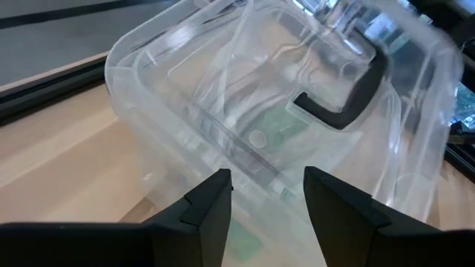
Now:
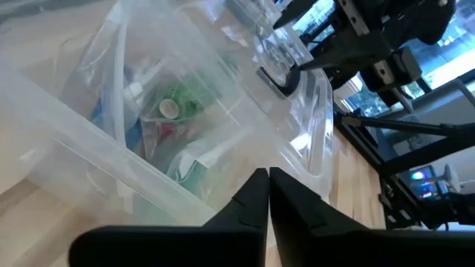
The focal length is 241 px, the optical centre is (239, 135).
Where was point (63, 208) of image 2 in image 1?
hidden
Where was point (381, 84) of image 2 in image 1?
moved
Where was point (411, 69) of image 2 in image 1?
moved
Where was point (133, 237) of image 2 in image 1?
on the gripper
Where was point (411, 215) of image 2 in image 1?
out of view
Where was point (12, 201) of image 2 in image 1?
hidden
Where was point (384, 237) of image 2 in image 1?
on the gripper
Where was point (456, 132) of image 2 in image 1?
out of view
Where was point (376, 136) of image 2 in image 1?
out of view
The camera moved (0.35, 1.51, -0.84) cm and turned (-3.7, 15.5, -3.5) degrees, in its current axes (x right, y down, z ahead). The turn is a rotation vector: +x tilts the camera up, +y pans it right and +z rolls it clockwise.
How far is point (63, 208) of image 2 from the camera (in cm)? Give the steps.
Match in image 1: hidden, so can't triangulate
Depth by eye ≈ 20.9 cm
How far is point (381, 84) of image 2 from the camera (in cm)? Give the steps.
Match in image 1: it moved, so can't triangulate
Depth by eye ≈ 26.0 cm
